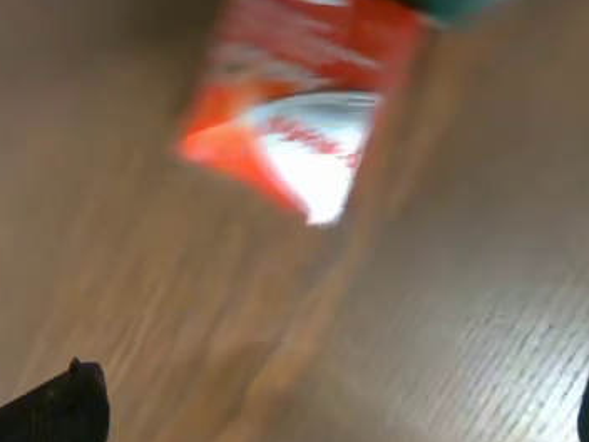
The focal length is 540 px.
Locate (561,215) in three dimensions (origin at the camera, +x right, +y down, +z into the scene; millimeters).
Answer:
(111, -2, 215)

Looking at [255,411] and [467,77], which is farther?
[255,411]

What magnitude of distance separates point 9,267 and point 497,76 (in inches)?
9.90

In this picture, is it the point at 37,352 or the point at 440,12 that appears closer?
the point at 440,12

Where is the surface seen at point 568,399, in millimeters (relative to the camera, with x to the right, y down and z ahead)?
(119, 77, 226)

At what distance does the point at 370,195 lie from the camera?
234mm

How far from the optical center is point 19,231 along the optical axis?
28.2 cm

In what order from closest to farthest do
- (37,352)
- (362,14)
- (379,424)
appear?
(362,14)
(379,424)
(37,352)

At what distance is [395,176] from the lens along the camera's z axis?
23.0 cm

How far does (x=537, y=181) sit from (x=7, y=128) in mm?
248

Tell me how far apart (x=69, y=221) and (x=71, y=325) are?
0.053 meters

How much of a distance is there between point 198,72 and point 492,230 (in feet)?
0.480

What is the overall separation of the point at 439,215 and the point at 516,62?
69 millimetres

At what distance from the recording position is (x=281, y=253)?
9.81 inches

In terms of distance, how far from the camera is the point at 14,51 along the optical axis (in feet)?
0.876

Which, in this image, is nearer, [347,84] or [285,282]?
[347,84]

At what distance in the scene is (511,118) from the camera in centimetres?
21.4

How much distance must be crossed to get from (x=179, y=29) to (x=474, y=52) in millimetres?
129

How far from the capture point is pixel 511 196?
21.9 cm

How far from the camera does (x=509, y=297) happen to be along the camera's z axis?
22.6 centimetres

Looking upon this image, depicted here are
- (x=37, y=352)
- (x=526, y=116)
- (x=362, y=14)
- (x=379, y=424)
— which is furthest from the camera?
(x=37, y=352)

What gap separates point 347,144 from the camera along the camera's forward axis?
198mm

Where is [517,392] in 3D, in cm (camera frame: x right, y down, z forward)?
(9.8, 7.5, 23.1)
